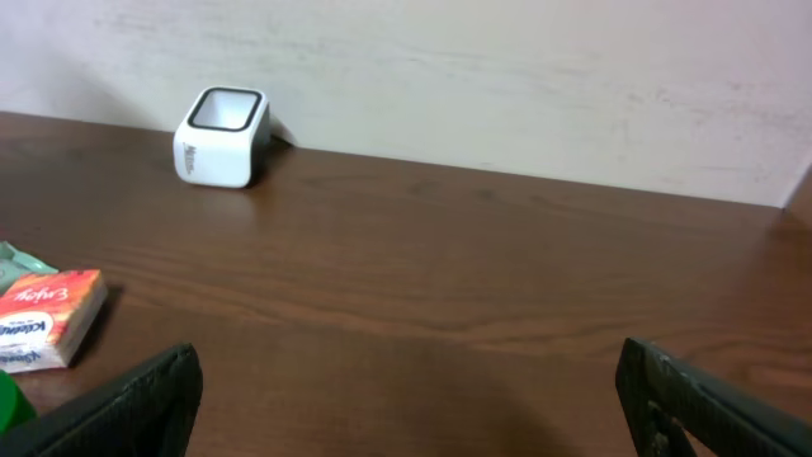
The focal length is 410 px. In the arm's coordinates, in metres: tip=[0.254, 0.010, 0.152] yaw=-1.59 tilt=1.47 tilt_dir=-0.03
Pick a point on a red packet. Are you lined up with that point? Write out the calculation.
Red packet: at (52, 302)
Where the gripper would land, going straight down: below the picture
Offset right in the picture ≈ -0.223 m
Offset up in the picture ≈ 0.141 m
Picture right, in the arm's axes = (cos(yaw), sin(yaw)) = (cos(-1.59), sin(-1.59)) = (-0.019, -1.000)
Picture up, in the arm's axes = (-sin(yaw), cos(yaw)) = (1.000, -0.019)
Move = offset right × picture right + offset up × picture up = -0.223 × (-0.019, -1.000) + 0.141 × (1.000, -0.019) = (0.145, 0.220) m
New position = tip + move = (0.254, 0.010) + (0.145, 0.220) = (0.399, 0.230) m
Length of the move = √(0.145² + 0.220²) = 0.263 m
Lined up (within 0.02 m)? 0.263 ≥ 0.02, so no
